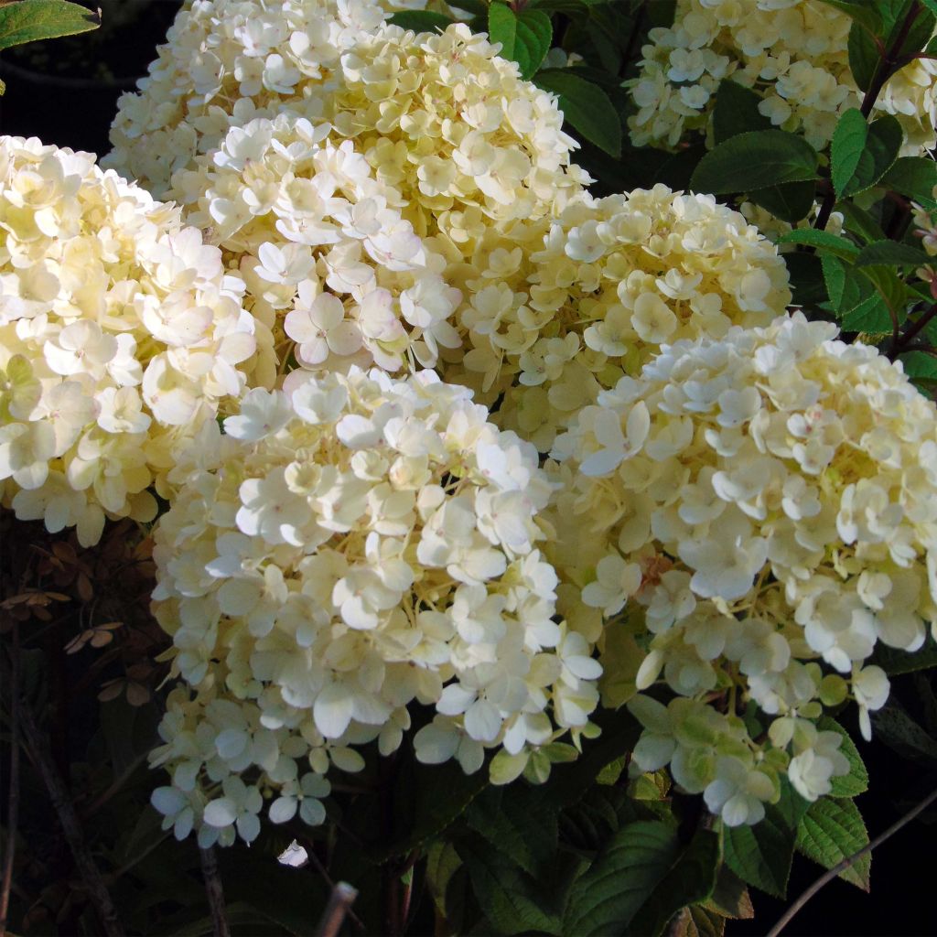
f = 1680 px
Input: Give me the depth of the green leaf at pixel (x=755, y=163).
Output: 81.1 cm.
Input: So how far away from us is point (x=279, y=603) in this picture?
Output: 57.8 cm.
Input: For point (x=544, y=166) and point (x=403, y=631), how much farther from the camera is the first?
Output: 20.7 cm.
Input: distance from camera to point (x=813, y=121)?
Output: 85.6 cm.
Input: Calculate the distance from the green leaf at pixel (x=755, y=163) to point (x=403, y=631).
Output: 35.3 cm.
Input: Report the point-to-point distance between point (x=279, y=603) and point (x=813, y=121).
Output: 43.0 cm.
